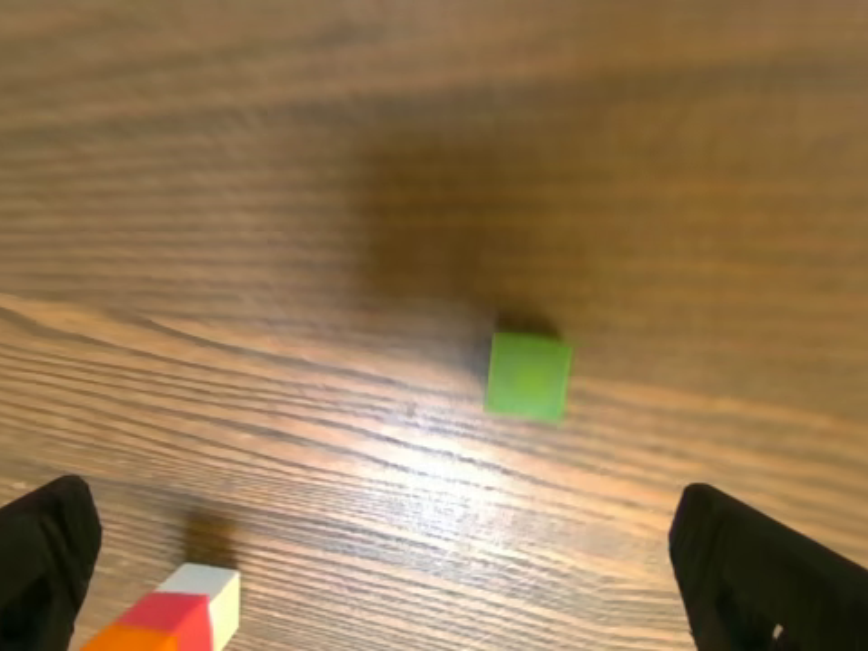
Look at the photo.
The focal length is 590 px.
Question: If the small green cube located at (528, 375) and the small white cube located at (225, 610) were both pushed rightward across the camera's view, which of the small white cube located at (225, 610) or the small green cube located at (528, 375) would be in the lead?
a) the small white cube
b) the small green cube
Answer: b

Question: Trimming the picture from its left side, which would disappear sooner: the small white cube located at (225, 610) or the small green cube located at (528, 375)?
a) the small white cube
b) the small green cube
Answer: a

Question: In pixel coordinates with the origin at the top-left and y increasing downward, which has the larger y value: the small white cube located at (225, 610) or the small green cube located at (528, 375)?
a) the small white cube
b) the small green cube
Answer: a

